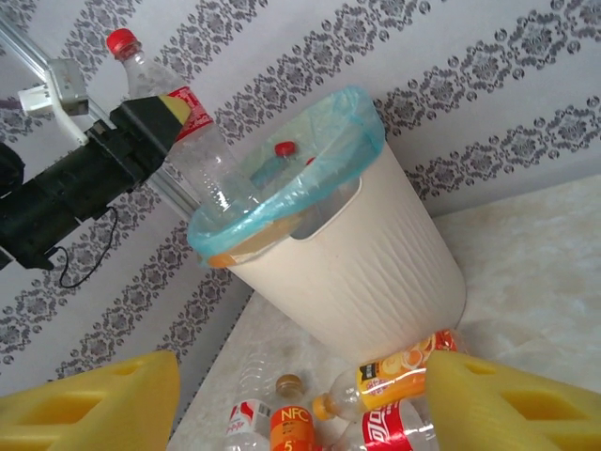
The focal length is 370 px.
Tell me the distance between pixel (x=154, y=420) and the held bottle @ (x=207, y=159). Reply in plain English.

The held bottle @ (x=207, y=159) lies at a distance from pixel (x=154, y=420) of about 0.356 m.

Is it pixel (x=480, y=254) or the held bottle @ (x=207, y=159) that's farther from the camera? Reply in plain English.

Depth comparison of pixel (x=480, y=254) and the held bottle @ (x=207, y=159): the farther is pixel (x=480, y=254).

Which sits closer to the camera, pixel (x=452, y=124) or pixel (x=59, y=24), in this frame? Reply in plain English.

Between pixel (x=452, y=124) and pixel (x=59, y=24), the one that comes first in depth is pixel (x=452, y=124).

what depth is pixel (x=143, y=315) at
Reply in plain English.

Pixel (x=143, y=315) appears at a camera distance of 0.791 m.

